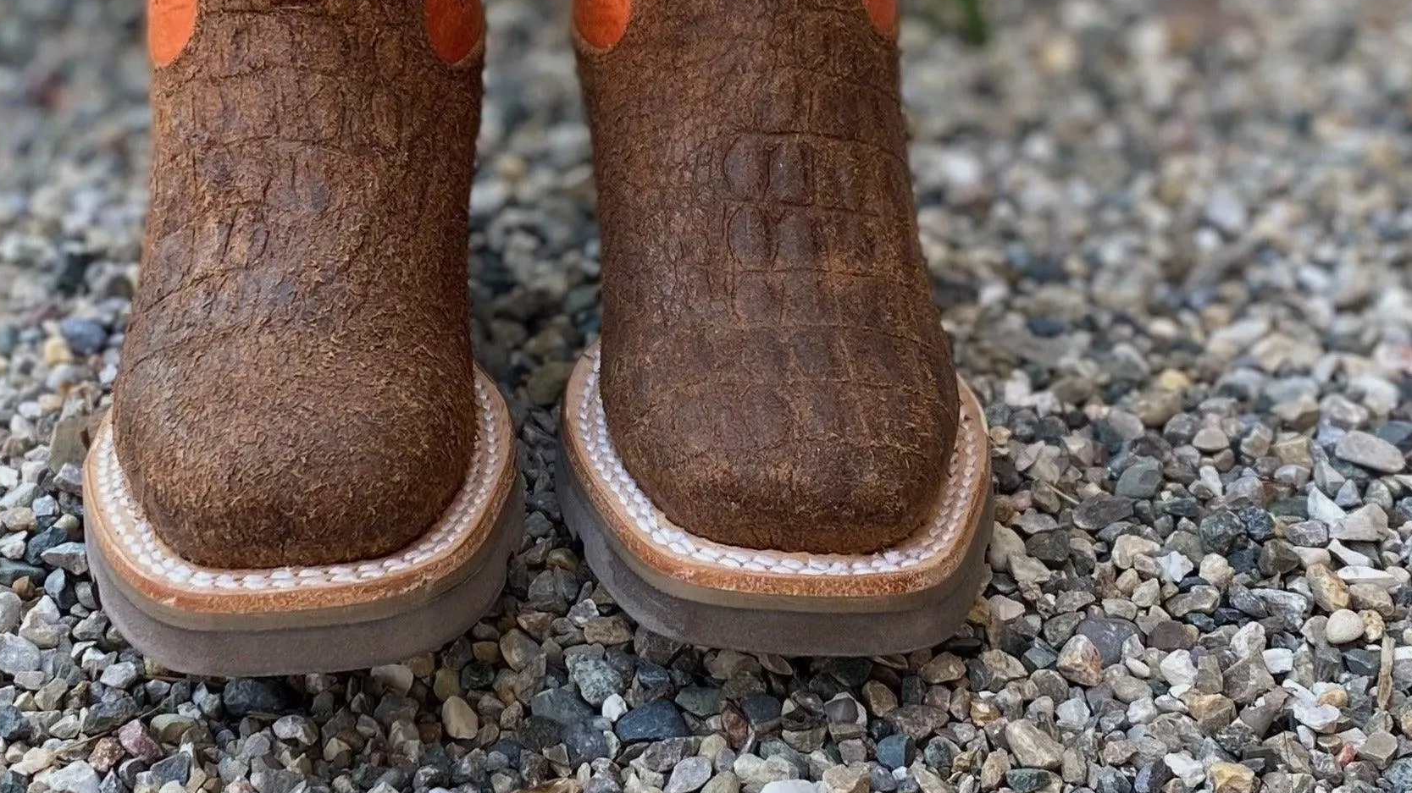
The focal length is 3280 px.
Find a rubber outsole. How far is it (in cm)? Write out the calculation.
Position in the image: (306, 596)
Endpoints: (105, 600), (511, 553)
Apparent size = √((511 − 105)² + (600 − 553)²) = 409 px
Real size ≈ 8.0 cm
Distance = focal length × real size / apparent size = 3280 × 8.0 / 409 = 64.2 cm
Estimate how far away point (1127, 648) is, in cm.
67.5
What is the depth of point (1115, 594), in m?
0.688
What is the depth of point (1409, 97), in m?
0.884
